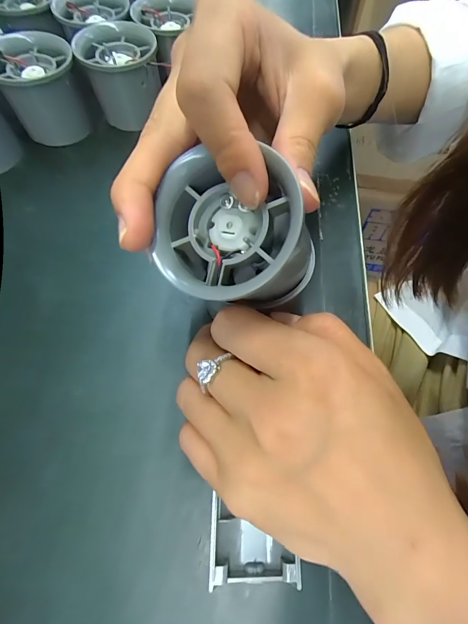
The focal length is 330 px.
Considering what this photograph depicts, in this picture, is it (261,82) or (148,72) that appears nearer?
(261,82)

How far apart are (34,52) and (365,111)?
230mm

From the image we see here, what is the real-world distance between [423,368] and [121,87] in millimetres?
366

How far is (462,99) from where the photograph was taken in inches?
8.92

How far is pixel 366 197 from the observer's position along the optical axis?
2.108 ft

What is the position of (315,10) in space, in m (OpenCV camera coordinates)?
(0.093, -0.342, 0.337)

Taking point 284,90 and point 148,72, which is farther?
point 148,72

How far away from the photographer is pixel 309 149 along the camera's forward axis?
0.390 feet

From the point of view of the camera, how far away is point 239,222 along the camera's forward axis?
117 mm

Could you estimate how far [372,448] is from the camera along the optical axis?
106 mm

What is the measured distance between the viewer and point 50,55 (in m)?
0.23

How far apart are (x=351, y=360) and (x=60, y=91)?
0.26m

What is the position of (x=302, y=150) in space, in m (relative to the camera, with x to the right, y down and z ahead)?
(0.027, -0.061, 0.117)

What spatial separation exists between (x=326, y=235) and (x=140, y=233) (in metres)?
0.15

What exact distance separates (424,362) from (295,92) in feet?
0.99

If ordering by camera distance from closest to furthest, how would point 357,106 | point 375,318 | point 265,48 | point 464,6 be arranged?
point 265,48
point 357,106
point 464,6
point 375,318

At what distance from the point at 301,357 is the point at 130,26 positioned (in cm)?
27.1

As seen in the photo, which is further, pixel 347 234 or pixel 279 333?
pixel 347 234

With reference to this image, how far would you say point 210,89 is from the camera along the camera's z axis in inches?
3.68

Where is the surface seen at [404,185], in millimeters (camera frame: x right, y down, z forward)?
(340, -254, 606)

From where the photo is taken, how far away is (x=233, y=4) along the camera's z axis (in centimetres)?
10.0

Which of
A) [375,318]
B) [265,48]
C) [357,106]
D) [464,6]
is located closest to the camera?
[265,48]

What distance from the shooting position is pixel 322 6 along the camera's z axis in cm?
34.4
